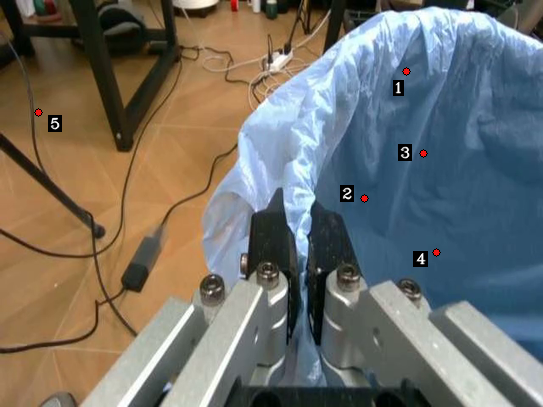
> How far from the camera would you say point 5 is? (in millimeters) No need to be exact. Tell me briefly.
It's roughly 1265 millimeters from the lens.
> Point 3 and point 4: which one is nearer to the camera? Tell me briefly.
Point 3, by the look of it.
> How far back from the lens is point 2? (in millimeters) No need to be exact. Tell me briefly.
That's 198 millimeters.
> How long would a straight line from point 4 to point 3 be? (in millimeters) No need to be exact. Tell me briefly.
Roughly 63 millimeters in a straight line.
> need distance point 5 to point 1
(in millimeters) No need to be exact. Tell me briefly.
1630 millimeters or so.
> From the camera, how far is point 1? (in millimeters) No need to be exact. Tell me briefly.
139 millimeters or so.
